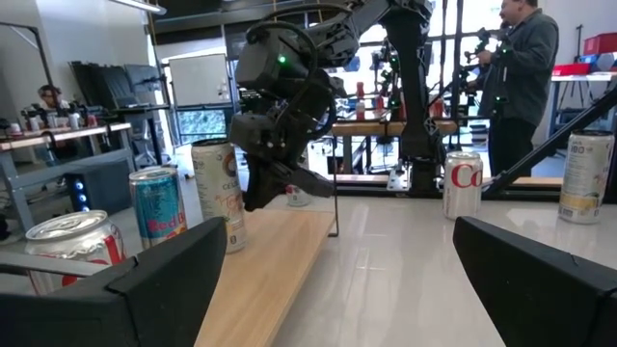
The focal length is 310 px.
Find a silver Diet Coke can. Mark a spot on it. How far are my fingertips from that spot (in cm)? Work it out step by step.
Where the fingertips would meet: pixel (340, 230), depth ≈ 11.0 cm
Silver Diet Coke can: pixel (464, 162), depth ≈ 54.6 cm
Ahead = object depth − fingertip depth = 54.6 − 11.0 = 43.6 cm
Right of the fingertips ≈ 25.8 cm
Down from the fingertips ≈ -4.3 cm
Straight-line distance = √(ahead² + right² + down²) = √(43.6² + 25.8² + (-4.3)²) = 50.8 cm
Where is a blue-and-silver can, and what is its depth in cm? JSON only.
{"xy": [155, 181], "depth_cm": 35.2}
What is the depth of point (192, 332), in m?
0.084
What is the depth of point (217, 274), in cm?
9.9
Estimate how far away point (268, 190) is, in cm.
43.6
